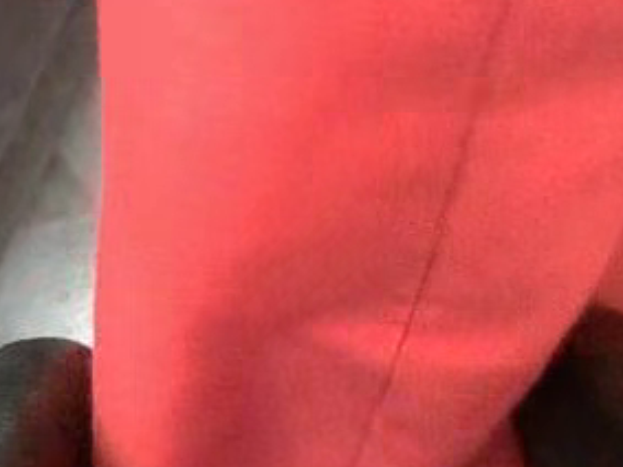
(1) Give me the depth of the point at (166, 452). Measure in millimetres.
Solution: Depth: 80 millimetres.
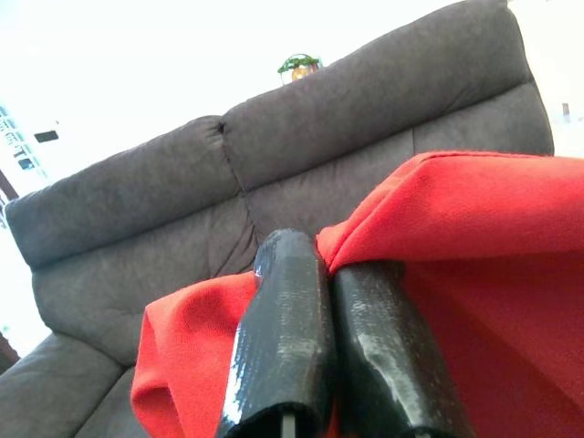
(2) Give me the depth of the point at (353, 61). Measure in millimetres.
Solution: Depth: 773 millimetres.
